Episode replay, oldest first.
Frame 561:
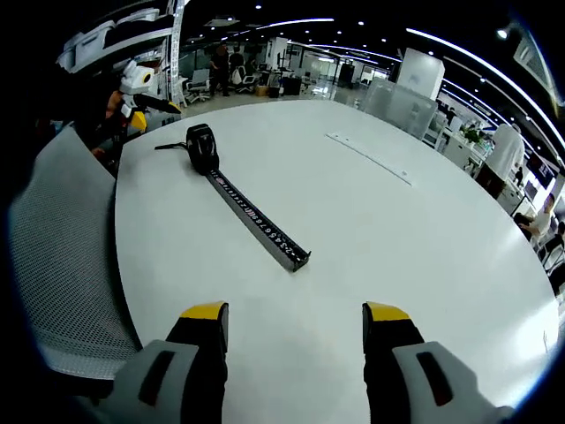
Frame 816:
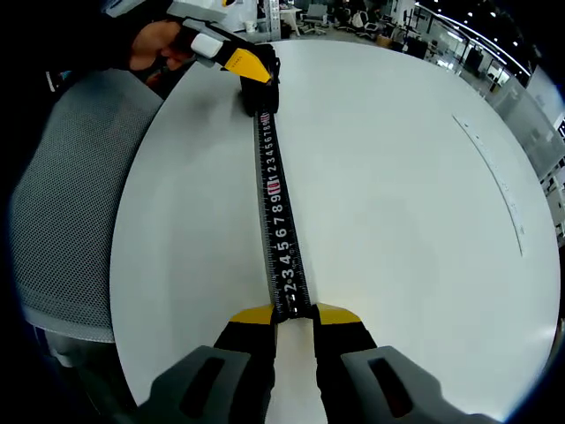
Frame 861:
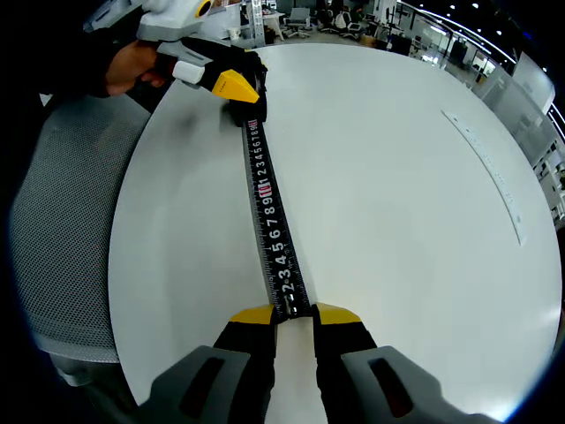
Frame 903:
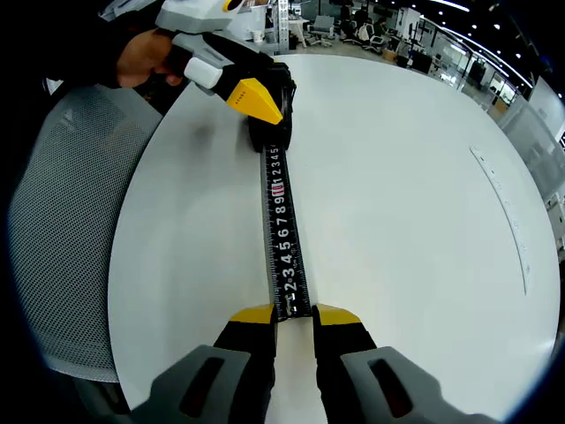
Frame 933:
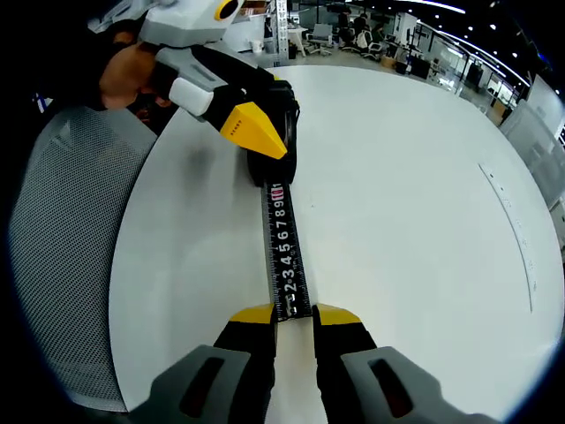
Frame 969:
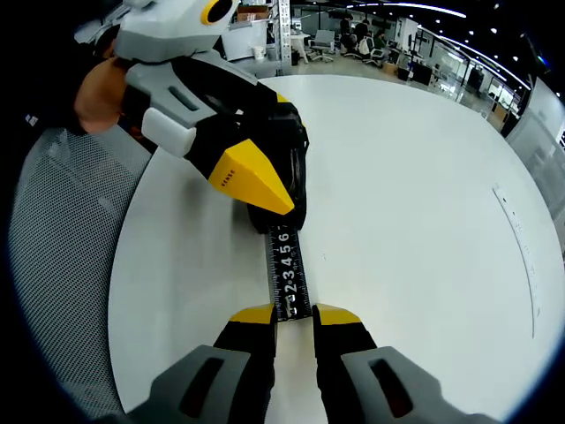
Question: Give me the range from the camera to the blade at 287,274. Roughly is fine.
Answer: About 0.12 m.

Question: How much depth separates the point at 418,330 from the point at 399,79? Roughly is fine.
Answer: About 2.60 m.

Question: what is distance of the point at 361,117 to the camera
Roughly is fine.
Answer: About 0.26 m.

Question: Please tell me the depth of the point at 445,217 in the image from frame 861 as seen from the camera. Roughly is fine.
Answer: About 0.15 m.

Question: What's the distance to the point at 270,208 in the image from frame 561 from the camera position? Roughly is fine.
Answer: About 0.28 m.

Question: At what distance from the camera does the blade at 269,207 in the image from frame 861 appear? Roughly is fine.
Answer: About 0.14 m.

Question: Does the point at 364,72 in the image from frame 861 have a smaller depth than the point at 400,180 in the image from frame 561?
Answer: Yes.

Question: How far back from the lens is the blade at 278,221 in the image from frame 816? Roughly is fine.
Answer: About 0.14 m.

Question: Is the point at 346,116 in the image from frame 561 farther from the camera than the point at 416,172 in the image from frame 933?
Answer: Yes.

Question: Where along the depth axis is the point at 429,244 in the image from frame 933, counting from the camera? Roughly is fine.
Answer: About 0.14 m.

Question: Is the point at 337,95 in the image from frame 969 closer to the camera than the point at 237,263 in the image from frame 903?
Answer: No.

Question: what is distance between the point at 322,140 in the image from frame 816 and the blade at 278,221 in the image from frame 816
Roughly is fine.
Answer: About 0.11 m.

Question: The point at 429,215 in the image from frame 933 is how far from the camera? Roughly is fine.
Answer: About 0.16 m.

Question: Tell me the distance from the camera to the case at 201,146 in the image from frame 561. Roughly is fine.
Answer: About 0.29 m.

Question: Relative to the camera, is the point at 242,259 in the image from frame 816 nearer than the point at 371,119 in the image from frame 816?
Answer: Yes.

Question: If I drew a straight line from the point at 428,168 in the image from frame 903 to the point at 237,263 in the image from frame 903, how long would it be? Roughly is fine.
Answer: About 0.25 m.

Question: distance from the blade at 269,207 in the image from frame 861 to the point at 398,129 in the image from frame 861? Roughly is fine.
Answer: About 0.21 m.

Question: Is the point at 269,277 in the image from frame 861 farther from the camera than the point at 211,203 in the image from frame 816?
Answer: No.

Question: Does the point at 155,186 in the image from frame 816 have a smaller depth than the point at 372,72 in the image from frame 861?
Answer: Yes.

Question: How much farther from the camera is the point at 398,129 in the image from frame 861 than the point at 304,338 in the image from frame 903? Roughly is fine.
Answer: 0.09 m.

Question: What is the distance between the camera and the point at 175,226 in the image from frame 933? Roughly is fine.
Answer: About 0.16 m.

